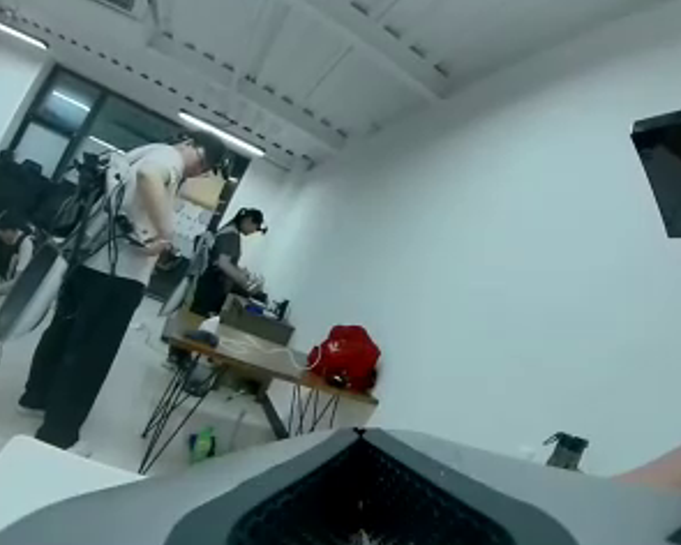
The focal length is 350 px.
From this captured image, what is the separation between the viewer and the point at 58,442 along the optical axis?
1.196 meters

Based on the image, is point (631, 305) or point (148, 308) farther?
point (148, 308)

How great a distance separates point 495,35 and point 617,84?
971mm

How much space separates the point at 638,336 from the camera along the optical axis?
30.87 inches

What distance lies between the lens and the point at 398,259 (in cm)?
203.9

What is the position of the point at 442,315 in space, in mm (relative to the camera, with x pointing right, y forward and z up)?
(457, 1532, -195)

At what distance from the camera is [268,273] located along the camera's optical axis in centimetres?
461.6

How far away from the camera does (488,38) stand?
1.795 meters

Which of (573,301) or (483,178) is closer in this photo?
(573,301)

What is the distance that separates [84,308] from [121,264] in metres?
0.241

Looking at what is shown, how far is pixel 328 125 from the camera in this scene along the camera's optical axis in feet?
12.689

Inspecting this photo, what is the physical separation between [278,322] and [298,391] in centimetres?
70.6

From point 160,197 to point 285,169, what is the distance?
3.993 metres

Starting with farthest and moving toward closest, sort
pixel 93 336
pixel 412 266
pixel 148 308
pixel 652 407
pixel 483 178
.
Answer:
pixel 148 308, pixel 412 266, pixel 483 178, pixel 93 336, pixel 652 407

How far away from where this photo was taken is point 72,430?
1242 mm

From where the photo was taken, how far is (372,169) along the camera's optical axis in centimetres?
296.7

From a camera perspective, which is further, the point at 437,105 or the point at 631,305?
the point at 437,105

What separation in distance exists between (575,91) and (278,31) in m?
2.348

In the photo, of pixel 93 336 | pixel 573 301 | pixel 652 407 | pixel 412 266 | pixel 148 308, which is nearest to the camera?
pixel 652 407

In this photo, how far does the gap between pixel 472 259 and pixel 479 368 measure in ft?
1.642

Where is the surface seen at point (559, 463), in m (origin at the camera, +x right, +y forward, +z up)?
(0.522, 0.697, -0.465)

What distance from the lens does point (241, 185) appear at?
4.743 metres

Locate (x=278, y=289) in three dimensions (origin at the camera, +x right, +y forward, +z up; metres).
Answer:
(-0.712, 3.955, -0.199)
